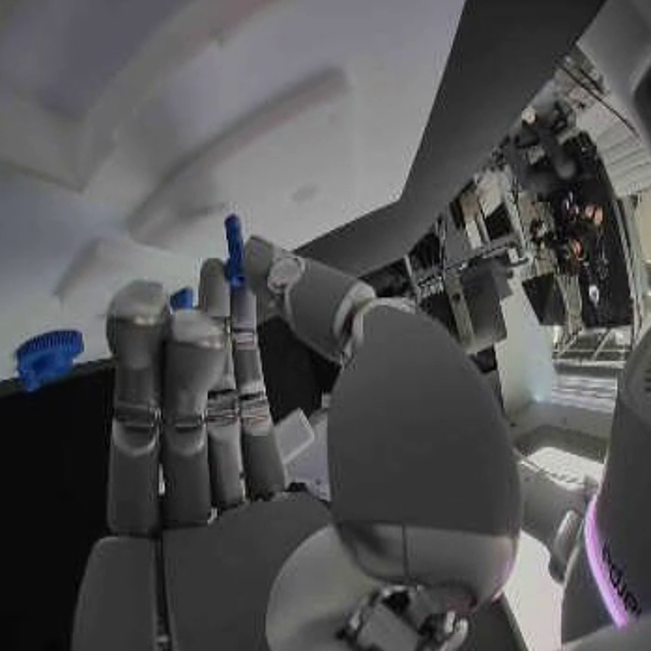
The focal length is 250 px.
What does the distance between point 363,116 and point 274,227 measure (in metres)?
0.090

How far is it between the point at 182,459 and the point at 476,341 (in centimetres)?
137.4

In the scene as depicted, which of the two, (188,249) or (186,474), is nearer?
(186,474)

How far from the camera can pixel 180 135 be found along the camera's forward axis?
0.070 m

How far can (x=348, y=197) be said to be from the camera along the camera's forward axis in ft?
0.599

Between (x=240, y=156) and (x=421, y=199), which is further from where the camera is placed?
(x=421, y=199)

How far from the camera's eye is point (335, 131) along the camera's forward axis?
0.105m

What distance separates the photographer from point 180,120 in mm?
64

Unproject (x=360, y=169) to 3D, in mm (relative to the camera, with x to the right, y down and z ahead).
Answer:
(23, -79, 149)

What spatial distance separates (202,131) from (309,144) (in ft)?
0.160

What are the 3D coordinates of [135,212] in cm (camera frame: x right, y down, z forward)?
(-8.4, -4.3, 8.9)

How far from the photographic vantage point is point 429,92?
0.099 meters

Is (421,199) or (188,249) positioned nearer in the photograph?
(188,249)

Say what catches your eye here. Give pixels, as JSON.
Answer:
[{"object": "thin blue peg", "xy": [236, 247]}, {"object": "gear", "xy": [43, 358]}]

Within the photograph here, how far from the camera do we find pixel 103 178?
0.063 m

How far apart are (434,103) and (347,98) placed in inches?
2.54

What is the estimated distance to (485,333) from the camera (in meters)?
1.175

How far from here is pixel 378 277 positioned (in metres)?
1.342
